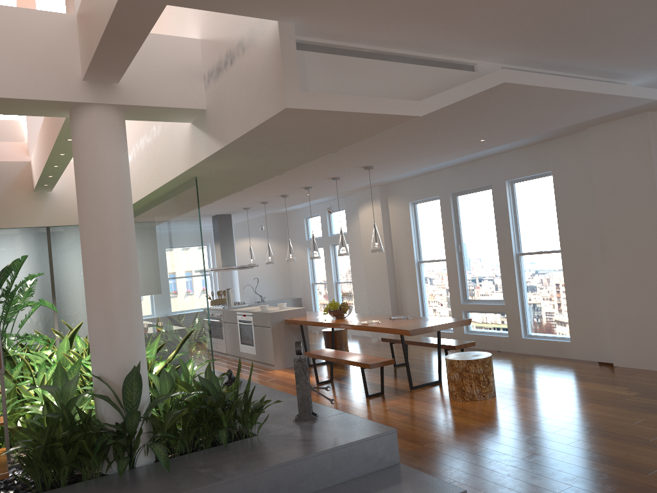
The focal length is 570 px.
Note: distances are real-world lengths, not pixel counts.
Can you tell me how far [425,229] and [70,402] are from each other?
680cm

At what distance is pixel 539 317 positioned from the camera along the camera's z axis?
746 cm

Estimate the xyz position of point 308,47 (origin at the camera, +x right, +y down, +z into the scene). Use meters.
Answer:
(-0.11, -1.10, 3.14)

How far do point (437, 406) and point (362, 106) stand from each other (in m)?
3.40

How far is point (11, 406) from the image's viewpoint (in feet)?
13.4

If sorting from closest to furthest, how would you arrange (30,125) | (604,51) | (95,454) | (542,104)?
(95,454), (604,51), (542,104), (30,125)

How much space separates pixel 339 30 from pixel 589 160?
466cm

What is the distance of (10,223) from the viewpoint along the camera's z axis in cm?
693

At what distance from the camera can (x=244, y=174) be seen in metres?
4.72

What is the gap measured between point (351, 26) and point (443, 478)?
9.31 ft

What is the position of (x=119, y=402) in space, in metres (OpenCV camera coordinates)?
(-1.25, 0.93, 3.39)

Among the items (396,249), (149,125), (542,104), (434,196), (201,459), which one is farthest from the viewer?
(396,249)

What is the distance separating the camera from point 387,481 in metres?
3.38

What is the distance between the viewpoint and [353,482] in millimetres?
3409

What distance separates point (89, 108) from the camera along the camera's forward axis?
3455 mm

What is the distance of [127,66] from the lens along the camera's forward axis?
3256 millimetres

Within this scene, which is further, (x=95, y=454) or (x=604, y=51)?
(x=604, y=51)

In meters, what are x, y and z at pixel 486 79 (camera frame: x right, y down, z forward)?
(1.00, -1.05, 3.60)

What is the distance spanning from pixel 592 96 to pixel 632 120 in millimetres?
2136

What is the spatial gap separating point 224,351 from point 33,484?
6.59 meters

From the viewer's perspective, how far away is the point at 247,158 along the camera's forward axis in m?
4.03

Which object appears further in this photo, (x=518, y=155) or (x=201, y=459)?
(x=518, y=155)

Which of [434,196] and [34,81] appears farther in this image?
[434,196]
